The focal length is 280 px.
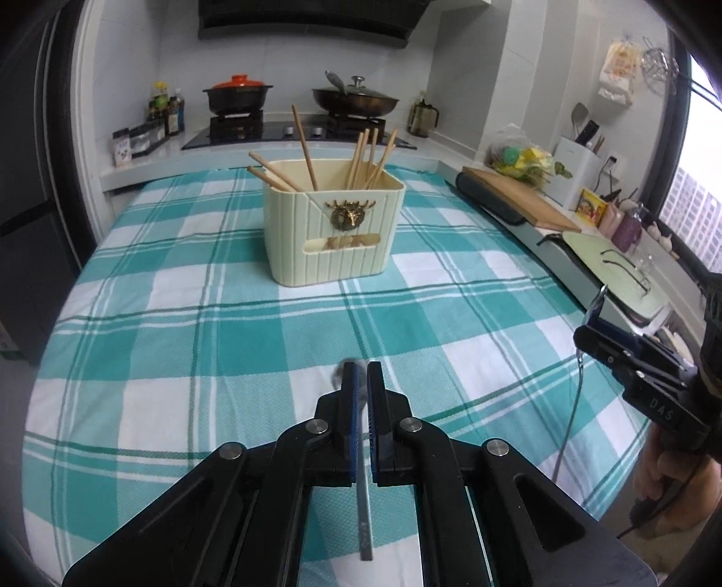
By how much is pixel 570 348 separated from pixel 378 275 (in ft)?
1.042

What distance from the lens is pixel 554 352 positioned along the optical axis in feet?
1.049

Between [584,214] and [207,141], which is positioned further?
[584,214]

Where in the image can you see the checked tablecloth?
(181, 325)

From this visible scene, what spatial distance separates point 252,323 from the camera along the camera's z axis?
0.290 metres

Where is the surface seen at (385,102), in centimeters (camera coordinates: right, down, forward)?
(9.1, -67.5, 78.2)

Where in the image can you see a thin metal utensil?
(364,519)

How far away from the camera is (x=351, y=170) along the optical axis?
37.8cm

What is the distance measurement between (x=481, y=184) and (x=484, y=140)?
15.87 inches

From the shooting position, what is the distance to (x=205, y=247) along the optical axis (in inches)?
14.80

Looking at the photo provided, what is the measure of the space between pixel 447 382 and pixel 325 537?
0.191m

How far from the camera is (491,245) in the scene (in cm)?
50.7

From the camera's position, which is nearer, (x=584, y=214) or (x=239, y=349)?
(x=239, y=349)

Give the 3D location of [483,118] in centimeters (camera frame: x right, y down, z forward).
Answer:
(46.6, -67.3, 80.1)

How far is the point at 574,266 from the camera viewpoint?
40.7 cm

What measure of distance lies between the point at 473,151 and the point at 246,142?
31.68 inches

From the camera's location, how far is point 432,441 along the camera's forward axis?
0.069 metres

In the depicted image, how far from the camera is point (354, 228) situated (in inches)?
12.23

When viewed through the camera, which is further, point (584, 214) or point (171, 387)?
point (584, 214)
